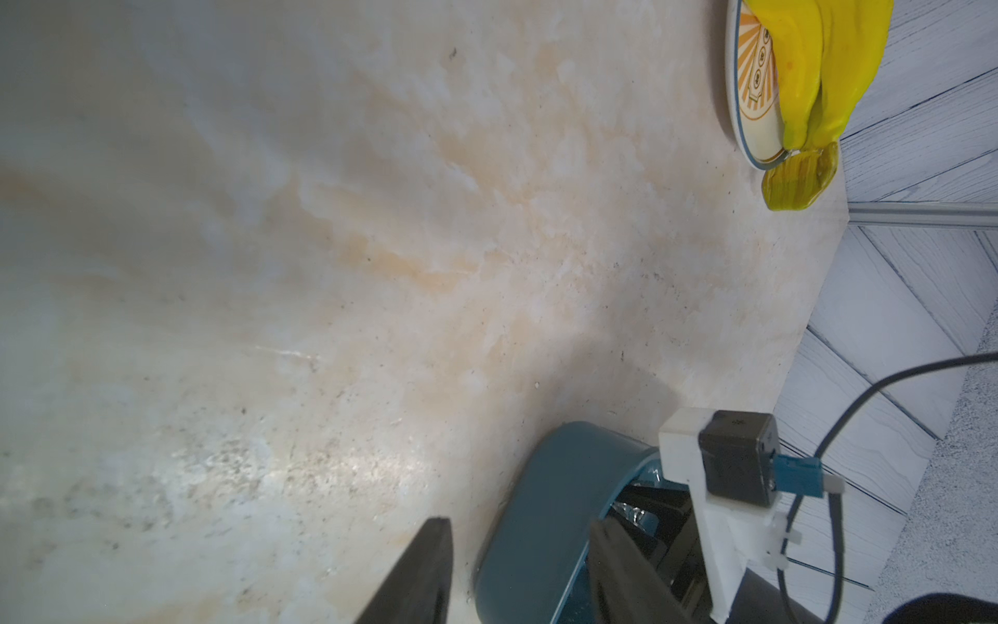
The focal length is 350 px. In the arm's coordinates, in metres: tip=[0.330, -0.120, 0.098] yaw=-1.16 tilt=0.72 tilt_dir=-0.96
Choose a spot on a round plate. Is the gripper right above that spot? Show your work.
Round plate: at (750, 68)
Where the gripper would land: (385, 395)
Offset right in the picture ≈ 0.295 m
Offset up in the picture ≈ 0.162 m
Picture right, in the arm's axes = (cos(yaw), sin(yaw)) = (cos(-1.16), sin(-1.16)) = (0.399, -0.917)
Picture up, in the arm's axes = (-sin(yaw), cos(yaw)) = (0.917, 0.399)
Move = offset right × picture right + offset up × picture up = 0.295 × (0.399, -0.917) + 0.162 × (0.917, 0.399) = (0.266, -0.206) m
Goal = tip + move = (0.330, -0.120) + (0.266, -0.206) = (0.596, -0.326) m
Length of the move = √(0.266² + (-0.206)²) = 0.336 m
Lined up (within 0.02 m)? 0.336 ≥ 0.02, so no
